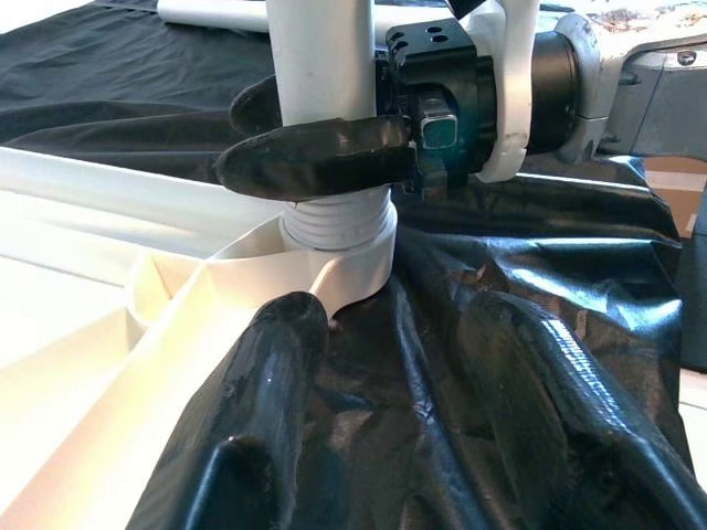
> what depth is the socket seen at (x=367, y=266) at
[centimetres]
18 centimetres
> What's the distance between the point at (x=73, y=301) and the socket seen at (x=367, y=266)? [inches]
5 inches
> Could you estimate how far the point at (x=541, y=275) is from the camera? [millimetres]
190 millimetres
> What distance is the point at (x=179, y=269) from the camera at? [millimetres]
168 millimetres
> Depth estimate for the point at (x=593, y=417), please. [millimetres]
60 millimetres
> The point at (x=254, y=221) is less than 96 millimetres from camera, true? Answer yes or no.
no
